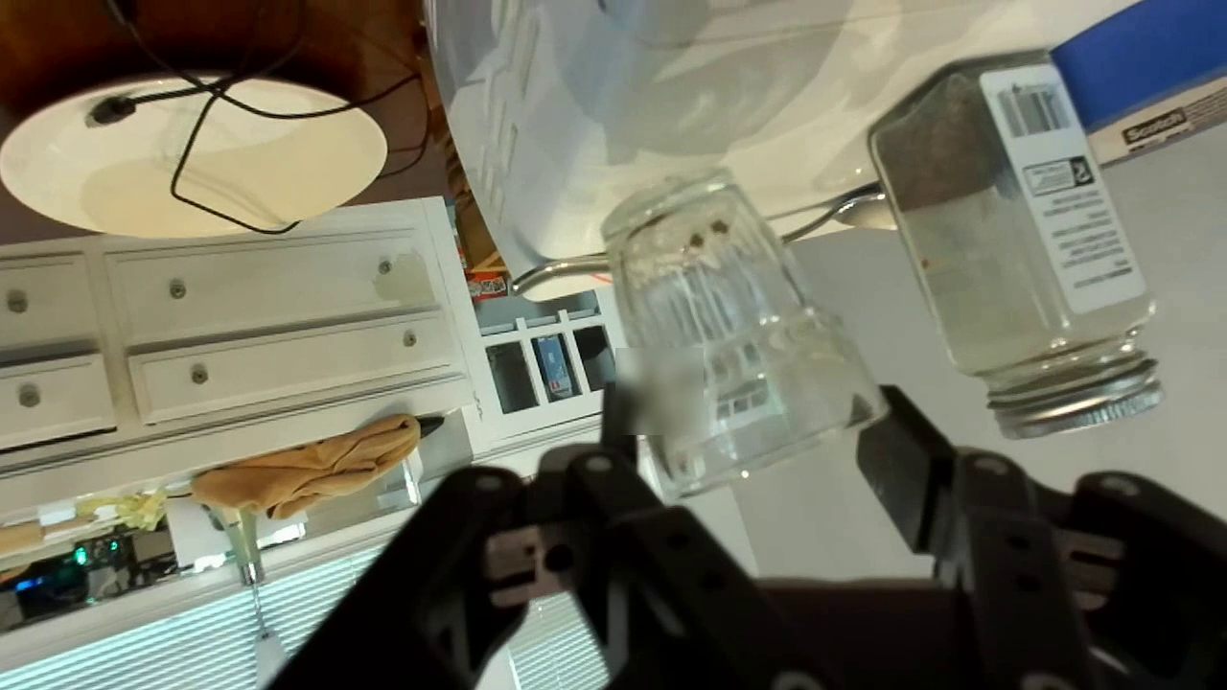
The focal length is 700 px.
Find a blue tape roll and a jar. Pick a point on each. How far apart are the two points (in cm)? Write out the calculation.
Blue tape roll: at (1150, 59), depth ≈ 19.2 cm
Jar: at (997, 211), depth ≈ 19.0 cm
Offset in the image plane ≈ 6.0 cm
Depth offset = 19.2 - 19.0 = 0.2 cm
Total distance = √(offset in the image plane² + depth offset²) = √(6.0² + 0.2²) = 6.0 cm
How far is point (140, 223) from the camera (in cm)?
50.4
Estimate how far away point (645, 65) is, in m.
0.151
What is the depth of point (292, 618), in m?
1.687
